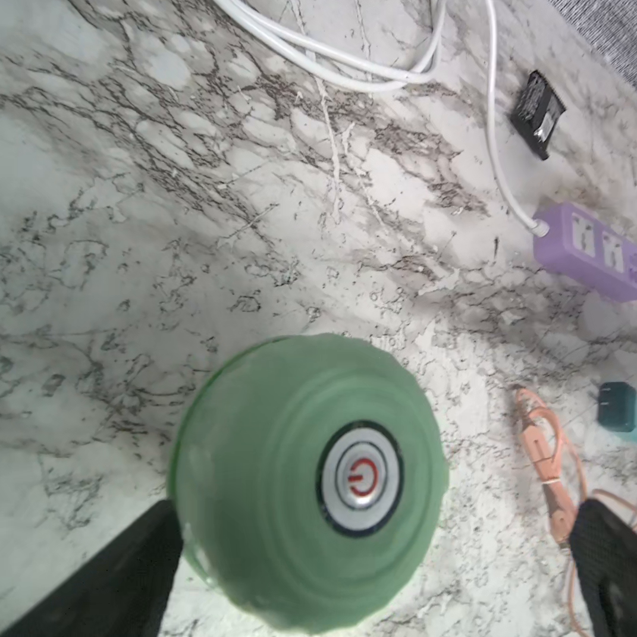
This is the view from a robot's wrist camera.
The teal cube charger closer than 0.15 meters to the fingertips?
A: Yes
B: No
B
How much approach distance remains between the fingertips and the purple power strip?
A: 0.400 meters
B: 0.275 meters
B
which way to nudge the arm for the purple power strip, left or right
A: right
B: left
A
